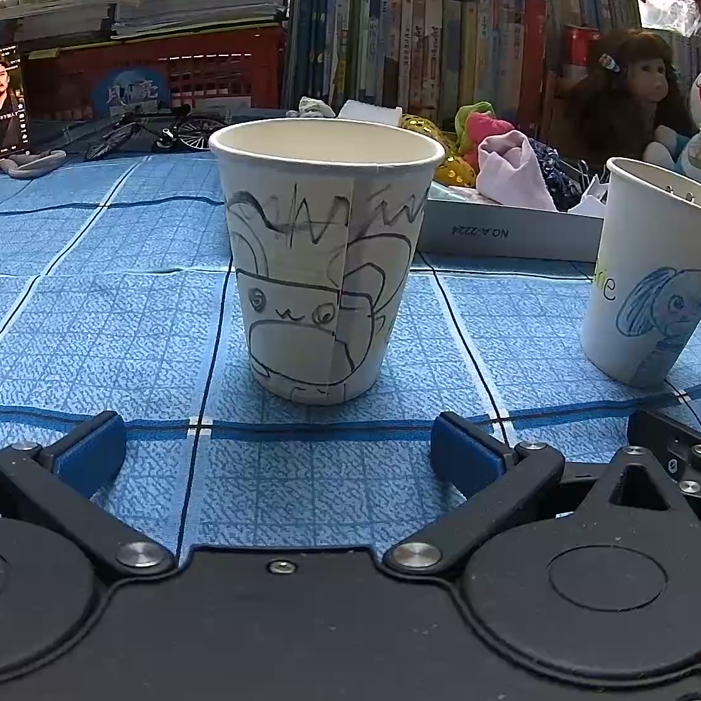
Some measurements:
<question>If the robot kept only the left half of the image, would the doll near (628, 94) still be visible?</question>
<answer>no</answer>
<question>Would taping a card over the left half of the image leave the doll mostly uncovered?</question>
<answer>yes</answer>
